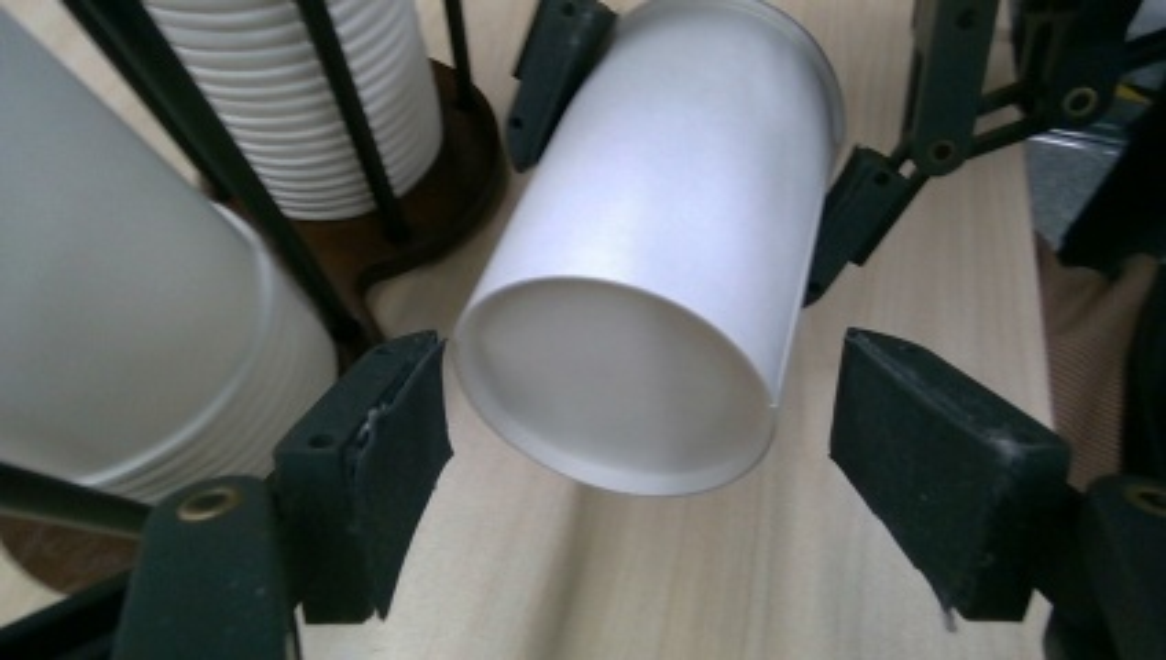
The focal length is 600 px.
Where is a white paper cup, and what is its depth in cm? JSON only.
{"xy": [625, 331], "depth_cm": 9.0}
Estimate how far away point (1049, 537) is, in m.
0.065
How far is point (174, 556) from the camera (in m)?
0.053
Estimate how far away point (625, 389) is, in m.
0.100
